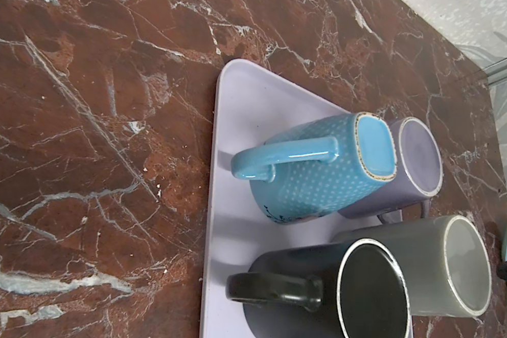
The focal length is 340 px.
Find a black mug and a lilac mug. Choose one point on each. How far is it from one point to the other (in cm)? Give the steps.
Black mug: pixel (324, 296), depth ≈ 21.7 cm
Lilac mug: pixel (416, 184), depth ≈ 31.5 cm
Gap across the image ≈ 13.3 cm
Depth gap = 31.5 − 21.7 = 9.8 cm
Distance = √(gap across the image² + depth gap²) = √(13.3² + 9.8²) = 16.5 cm
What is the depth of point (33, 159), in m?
0.23
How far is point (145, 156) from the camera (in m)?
0.27
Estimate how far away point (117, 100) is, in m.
0.27
